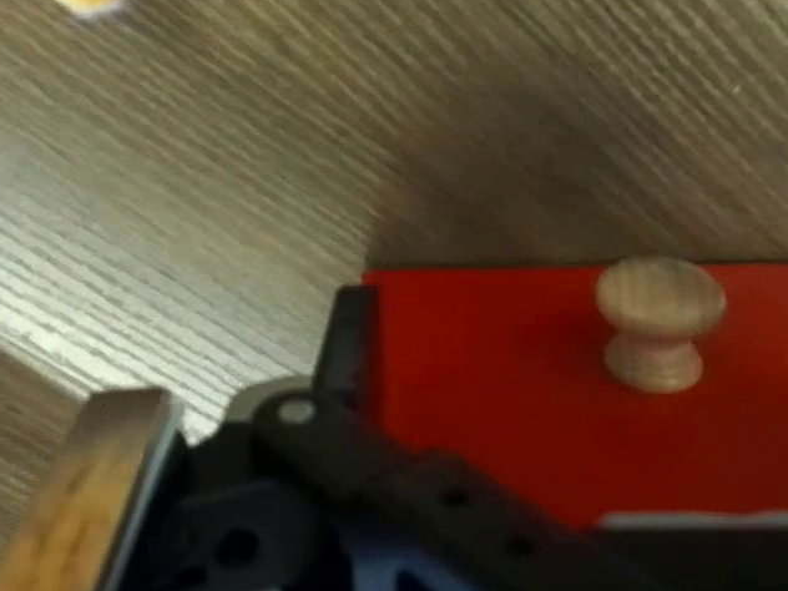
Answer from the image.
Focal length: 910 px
- the round wooden knob at <658, 297> grasp width: 2 centimeters
